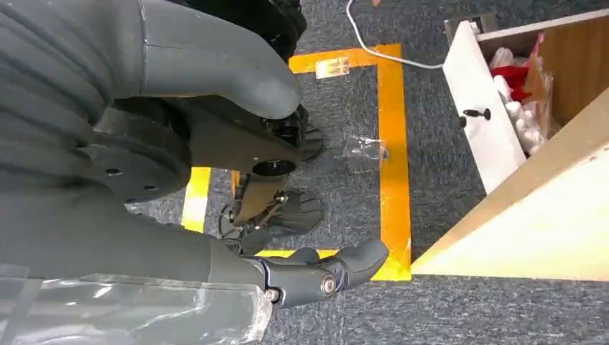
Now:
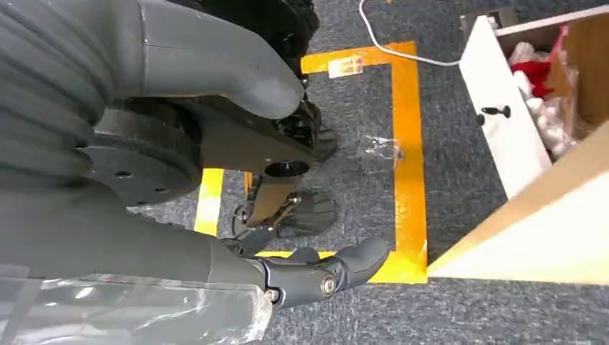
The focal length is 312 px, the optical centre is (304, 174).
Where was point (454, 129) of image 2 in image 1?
[438, 130]
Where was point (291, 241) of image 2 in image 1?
[278, 240]
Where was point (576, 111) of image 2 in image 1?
[550, 114]
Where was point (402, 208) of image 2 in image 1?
[387, 207]
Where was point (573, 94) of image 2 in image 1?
[548, 98]
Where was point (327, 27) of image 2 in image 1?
[314, 28]
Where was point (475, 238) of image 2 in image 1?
[453, 235]
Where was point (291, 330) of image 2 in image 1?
[278, 329]
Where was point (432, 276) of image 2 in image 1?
[416, 273]
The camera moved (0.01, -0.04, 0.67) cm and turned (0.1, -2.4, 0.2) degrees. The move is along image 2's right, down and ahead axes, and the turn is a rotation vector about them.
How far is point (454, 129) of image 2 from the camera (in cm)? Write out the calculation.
Match in image 1: (438, 130)
Lens distortion: small
With the camera's turn undone = (438, 130) rotated by (-0.1, 2.4, -0.2) degrees = (454, 129)
Parallax in x = 454 - 454 = 0 px, too small to triangulate
Estimated depth ≈ 70.4 cm
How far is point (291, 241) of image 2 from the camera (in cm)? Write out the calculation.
Match in image 1: (278, 240)
Lens distortion: small
With the camera's turn undone = (278, 240) rotated by (-0.1, 2.4, -0.2) degrees = (291, 240)
Parallax in y = 240 - 241 = -1 px, too small to triangulate
Estimated depth ≈ 71.2 cm
